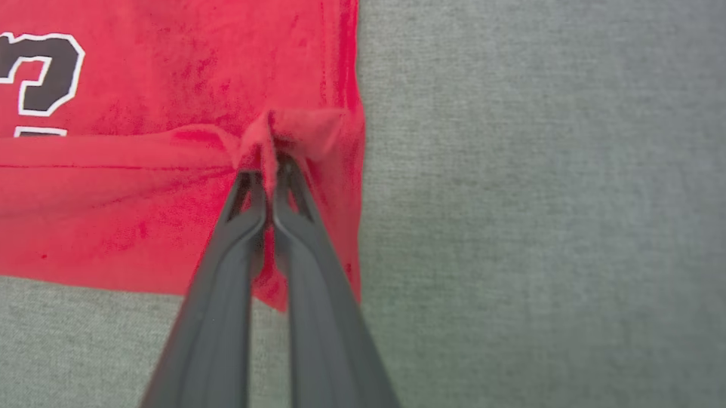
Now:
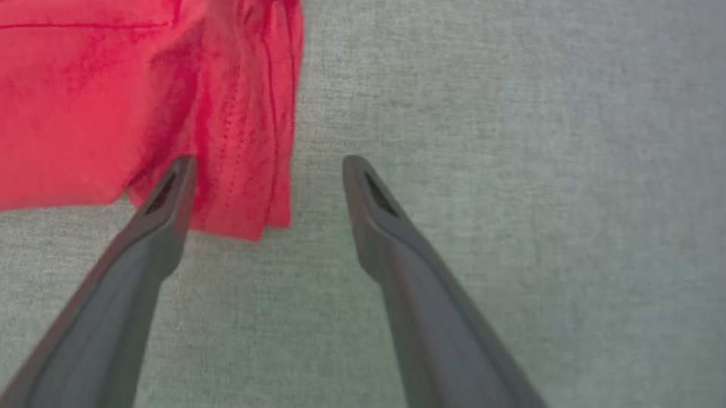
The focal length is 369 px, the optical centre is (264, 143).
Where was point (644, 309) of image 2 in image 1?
out of view
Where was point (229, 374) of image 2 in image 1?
out of view
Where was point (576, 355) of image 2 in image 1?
out of view
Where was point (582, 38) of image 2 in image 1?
[654, 106]
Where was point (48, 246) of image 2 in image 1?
[154, 311]
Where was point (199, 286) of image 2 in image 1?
[281, 353]
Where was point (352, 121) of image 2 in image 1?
[417, 199]
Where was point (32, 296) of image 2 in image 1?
[141, 353]
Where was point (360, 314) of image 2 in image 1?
[436, 390]
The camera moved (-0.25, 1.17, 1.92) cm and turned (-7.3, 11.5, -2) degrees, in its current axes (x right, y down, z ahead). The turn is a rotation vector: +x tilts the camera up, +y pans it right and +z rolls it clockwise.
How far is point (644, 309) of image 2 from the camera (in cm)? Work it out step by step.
Match in image 1: out of view, so can't triangulate
Depth ≈ 12.3 cm
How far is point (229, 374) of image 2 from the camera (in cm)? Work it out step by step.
Match in image 1: out of view, so can't triangulate
Depth ≈ 12.1 cm
